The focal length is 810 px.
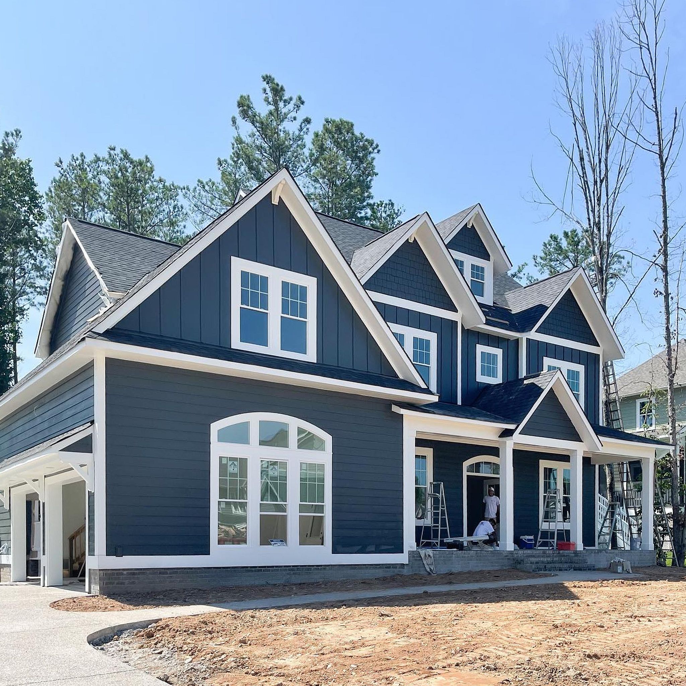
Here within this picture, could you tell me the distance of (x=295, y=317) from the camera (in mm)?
15875

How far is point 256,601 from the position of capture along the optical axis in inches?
458

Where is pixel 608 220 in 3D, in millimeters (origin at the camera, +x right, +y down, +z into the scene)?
(9721, -4477, 29734)

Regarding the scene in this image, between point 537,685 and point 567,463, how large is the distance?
17237 millimetres

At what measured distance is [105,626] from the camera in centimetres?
902

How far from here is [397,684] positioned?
654cm

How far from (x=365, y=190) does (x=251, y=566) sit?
2984 centimetres

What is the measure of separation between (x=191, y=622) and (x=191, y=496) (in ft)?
14.6

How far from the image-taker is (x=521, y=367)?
22688 mm

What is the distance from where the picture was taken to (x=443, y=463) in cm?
2045

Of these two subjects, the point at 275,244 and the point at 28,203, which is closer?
the point at 275,244

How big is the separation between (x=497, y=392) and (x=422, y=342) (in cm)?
245

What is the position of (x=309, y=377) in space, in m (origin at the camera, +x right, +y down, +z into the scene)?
(-0.62, 0.64, 15.00)

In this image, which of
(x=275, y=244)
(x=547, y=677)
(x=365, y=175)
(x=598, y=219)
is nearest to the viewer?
(x=547, y=677)

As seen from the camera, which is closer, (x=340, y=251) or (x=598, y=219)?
(x=340, y=251)

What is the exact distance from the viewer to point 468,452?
21016 mm

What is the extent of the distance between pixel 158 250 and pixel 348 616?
1132 centimetres

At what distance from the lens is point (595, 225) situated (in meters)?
29.9

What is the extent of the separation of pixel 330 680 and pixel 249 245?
9.90m

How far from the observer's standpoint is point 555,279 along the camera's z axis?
78.9 feet

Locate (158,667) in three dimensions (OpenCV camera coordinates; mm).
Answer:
(-1685, 2964, 7410)

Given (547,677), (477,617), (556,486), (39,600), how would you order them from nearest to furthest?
(547,677) < (477,617) < (39,600) < (556,486)

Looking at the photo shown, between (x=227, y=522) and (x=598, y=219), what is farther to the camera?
(x=598, y=219)
